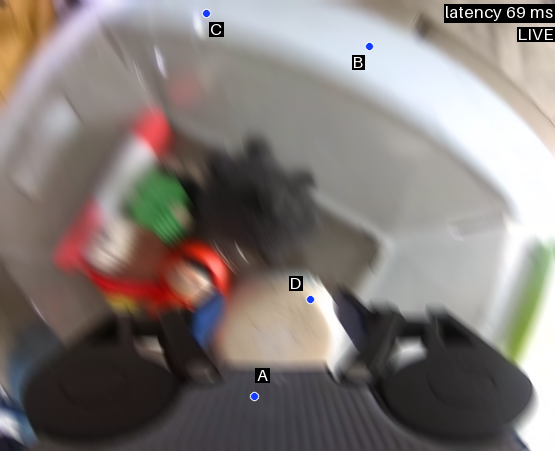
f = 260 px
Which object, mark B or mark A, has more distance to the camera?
Mark B
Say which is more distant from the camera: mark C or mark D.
Mark C
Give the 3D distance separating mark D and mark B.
36.3cm
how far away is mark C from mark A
51.3cm
